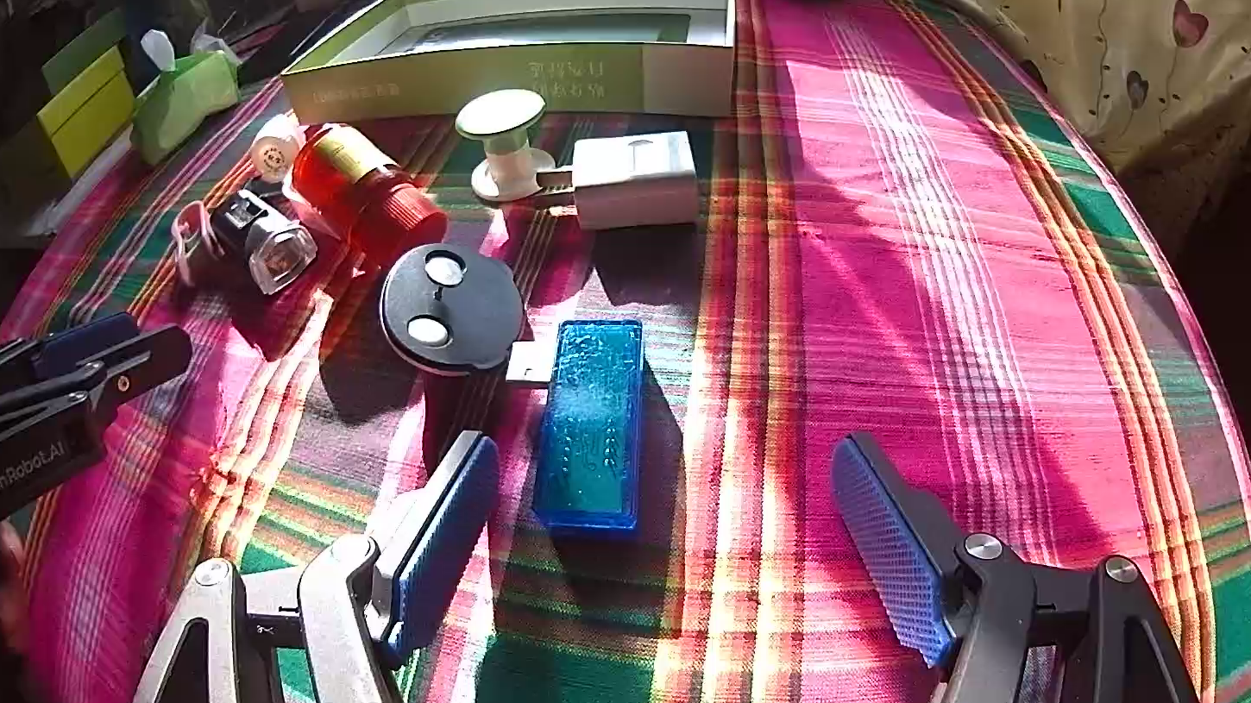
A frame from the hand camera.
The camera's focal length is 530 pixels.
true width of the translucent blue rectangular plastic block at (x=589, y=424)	2.2 cm.
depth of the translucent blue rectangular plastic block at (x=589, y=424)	11.7 cm.
